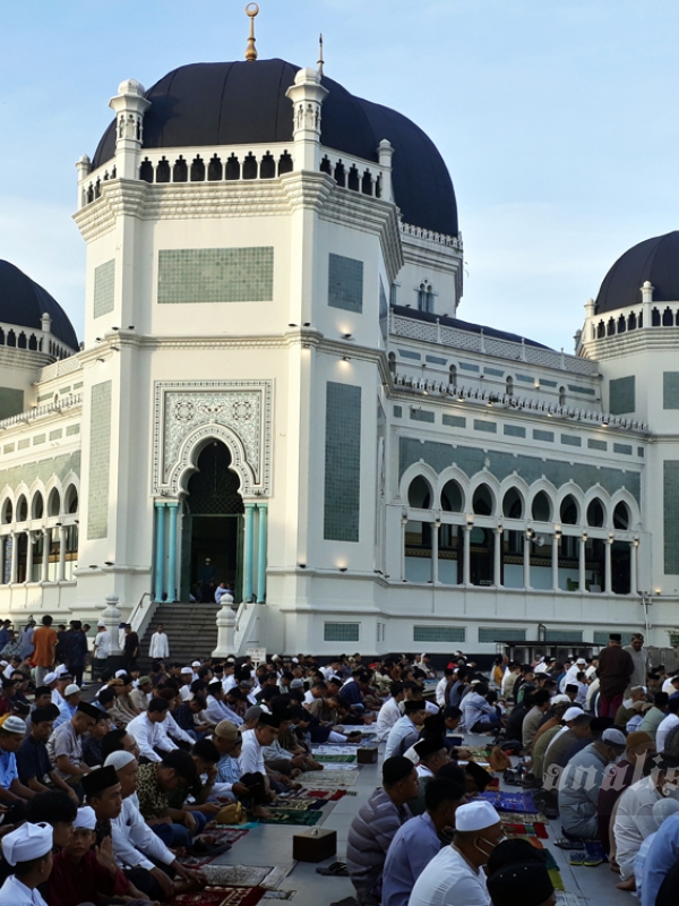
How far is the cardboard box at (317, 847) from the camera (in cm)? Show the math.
Endpoints: (292, 845), (336, 845)
Actual size ~ 33.6 cm
Size in the image = 336 - 292 = 44 px
Focal length ~ 1340 px
Depth = focal length * actual size / size in the image = 1340 * 33.6 / 44 = 1023.3 cm
